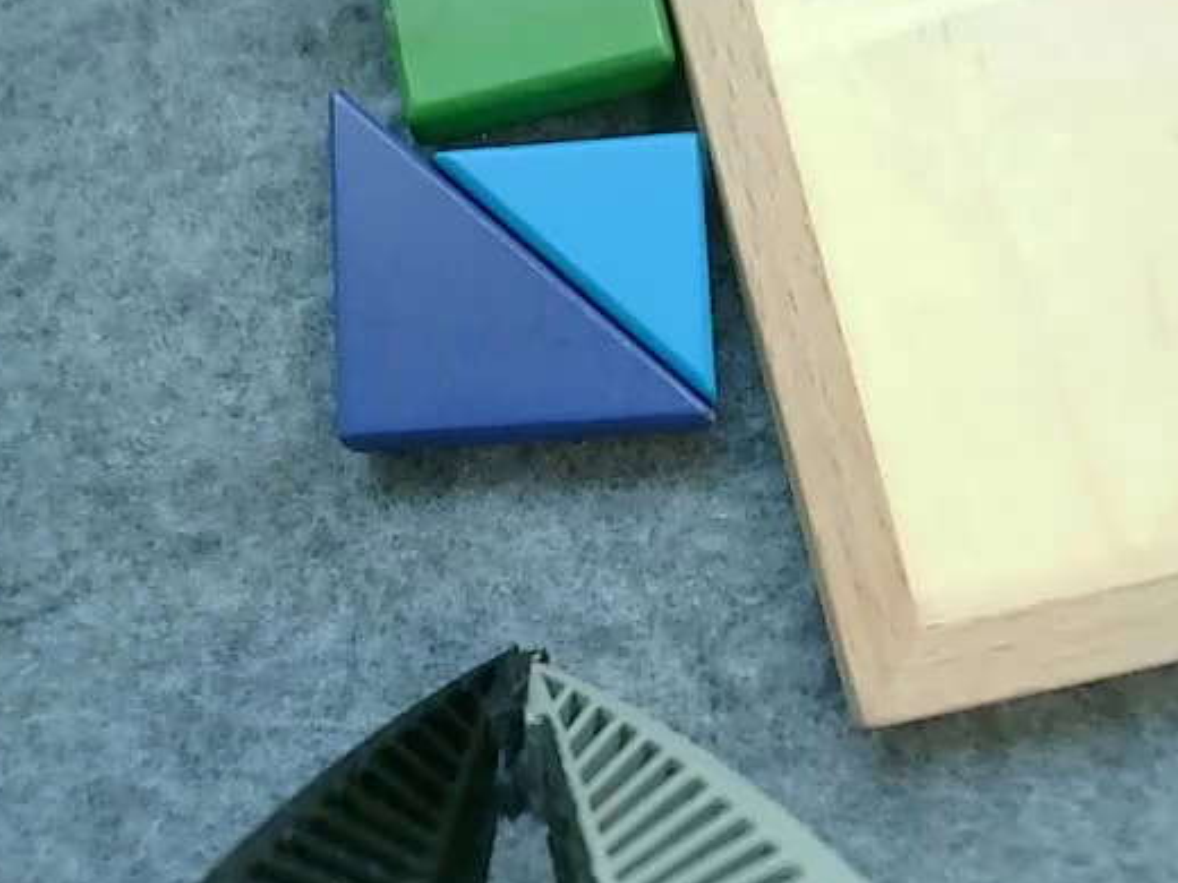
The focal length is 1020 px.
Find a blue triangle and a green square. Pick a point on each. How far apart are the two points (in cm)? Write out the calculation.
Blue triangle: pixel (610, 209), depth ≈ 12.6 cm
Green square: pixel (494, 57), depth ≈ 12.9 cm
Gap in the image plane ≈ 2.5 cm
Depth gap = 12.9 - 12.6 = 0.3 cm
Distance = √(gap in the image plane² + depth gap²) = √(2.5² + 0.3²) = 2.5 cm
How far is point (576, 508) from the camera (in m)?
0.13
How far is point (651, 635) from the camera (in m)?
0.13
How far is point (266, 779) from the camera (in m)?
0.14
